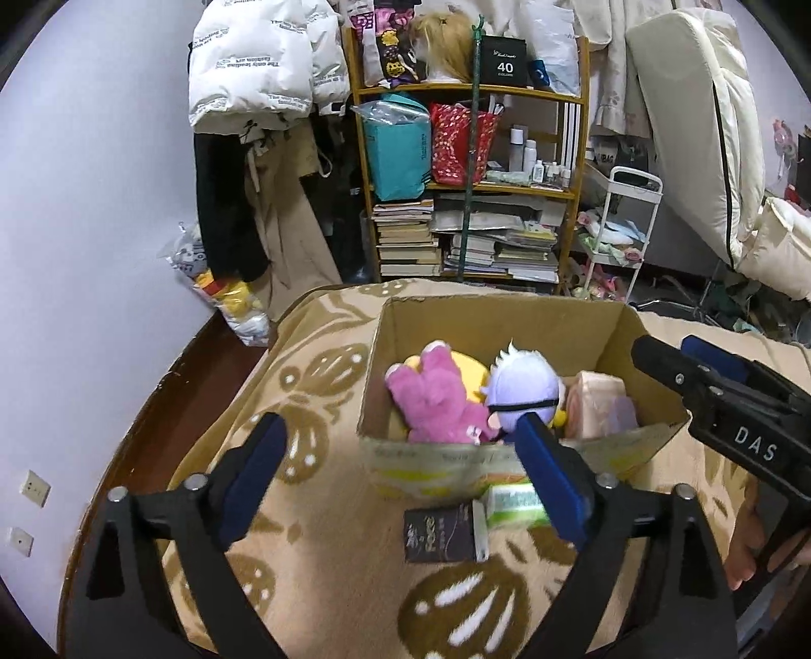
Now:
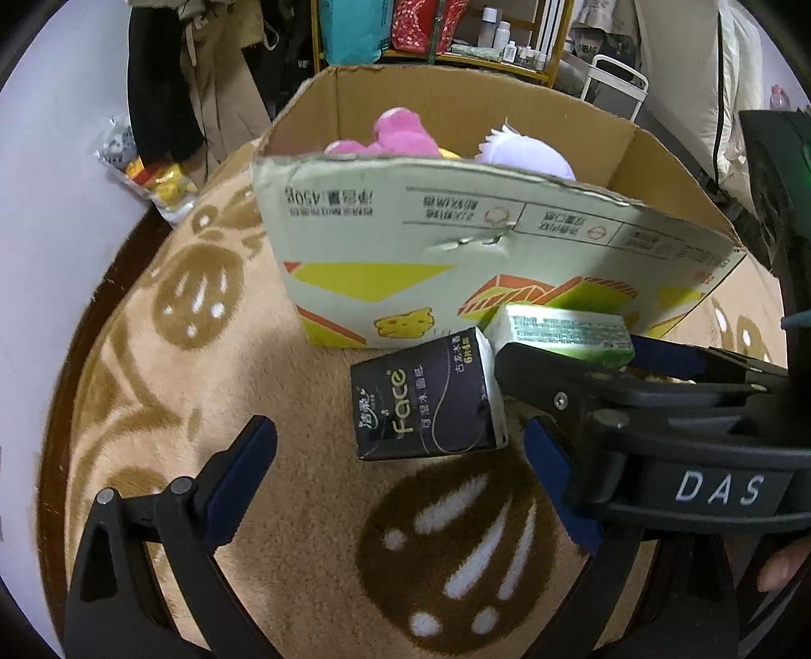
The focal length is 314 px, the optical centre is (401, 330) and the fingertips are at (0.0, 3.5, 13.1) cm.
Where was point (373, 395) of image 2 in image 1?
[416, 529]
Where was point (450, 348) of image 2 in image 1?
[458, 510]
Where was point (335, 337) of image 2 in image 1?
[394, 494]
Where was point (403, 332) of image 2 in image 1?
[434, 494]
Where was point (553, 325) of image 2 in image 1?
[521, 496]
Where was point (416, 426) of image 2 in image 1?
[437, 547]
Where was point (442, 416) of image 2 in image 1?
[451, 543]
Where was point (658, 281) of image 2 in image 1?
[607, 457]
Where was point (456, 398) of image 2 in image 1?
[459, 535]
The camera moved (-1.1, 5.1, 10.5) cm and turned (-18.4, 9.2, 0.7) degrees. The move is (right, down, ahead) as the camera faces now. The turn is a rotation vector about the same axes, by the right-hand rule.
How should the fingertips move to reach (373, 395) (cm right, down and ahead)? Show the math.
In image 1: (416, 529)
Lens distortion: too large to triangulate
Depth by eye: about 13.5 cm
Right of the camera = (x - centre x) * depth / focal length = (373 - 401) * 13.5 / 314 = -1.2 cm
Down from the camera = (y - centre y) * depth / focal length = (395 - 330) * 13.5 / 314 = 2.8 cm
Offset = (right, down, depth) - fingertips = (-1.2, 2.8, 13.5) - (0.0, 3.5, 13.1) = (-1.2, -0.7, 0.4) cm
If I closed now, would that point be between the fingertips? maybe
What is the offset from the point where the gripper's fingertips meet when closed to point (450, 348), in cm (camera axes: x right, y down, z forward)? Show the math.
In image 1: (458, 510)
Lens distortion: too large to triangulate
Depth by eye: about 11.9 cm
Right of the camera = (x - centre x) * depth / focal length = (450 - 401) * 11.9 / 314 = 1.9 cm
Down from the camera = (y - centre y) * depth / focal length = (348 - 330) * 11.9 / 314 = 0.7 cm
Offset = (right, down, depth) - fingertips = (1.9, 0.7, 11.9) - (0.0, 3.5, 13.1) = (1.9, -2.8, -1.2) cm
If I closed now, would that point be between the fingertips? no
